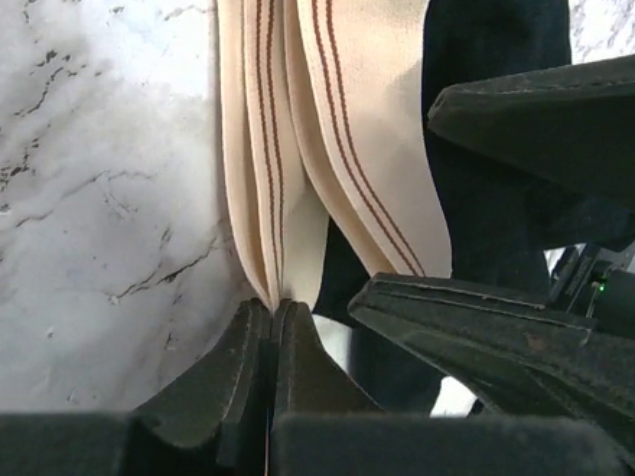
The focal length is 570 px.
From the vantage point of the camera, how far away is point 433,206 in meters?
0.144

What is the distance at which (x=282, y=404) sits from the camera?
80mm

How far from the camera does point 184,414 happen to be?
7.5 cm

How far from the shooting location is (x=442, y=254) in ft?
0.466

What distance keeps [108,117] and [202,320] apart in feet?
0.184

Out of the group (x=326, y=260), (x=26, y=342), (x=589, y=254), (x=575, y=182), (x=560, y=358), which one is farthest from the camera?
(x=589, y=254)

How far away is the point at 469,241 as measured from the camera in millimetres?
165

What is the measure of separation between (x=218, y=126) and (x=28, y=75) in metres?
0.044

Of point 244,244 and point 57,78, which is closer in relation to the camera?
point 57,78

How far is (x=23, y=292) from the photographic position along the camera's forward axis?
4.21 inches

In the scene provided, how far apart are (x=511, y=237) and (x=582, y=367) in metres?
0.095

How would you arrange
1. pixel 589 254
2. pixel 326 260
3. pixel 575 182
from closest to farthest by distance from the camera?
pixel 575 182
pixel 326 260
pixel 589 254

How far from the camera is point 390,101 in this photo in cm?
13.6

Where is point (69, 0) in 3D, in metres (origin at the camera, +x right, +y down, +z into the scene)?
(-0.045, -0.043, 0.102)

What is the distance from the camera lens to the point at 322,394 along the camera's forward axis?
8.4 centimetres

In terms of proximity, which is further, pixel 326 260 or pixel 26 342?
pixel 326 260

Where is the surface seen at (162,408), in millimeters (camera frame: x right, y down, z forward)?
(-21, 24, 77)

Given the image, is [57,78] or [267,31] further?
[267,31]

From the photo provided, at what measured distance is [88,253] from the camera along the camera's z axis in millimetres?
116

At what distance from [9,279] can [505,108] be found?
103 mm

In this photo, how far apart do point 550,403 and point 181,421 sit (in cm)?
7.1

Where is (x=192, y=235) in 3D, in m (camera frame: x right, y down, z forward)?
(-0.030, -0.001, 0.135)

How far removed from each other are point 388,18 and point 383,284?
0.204 feet
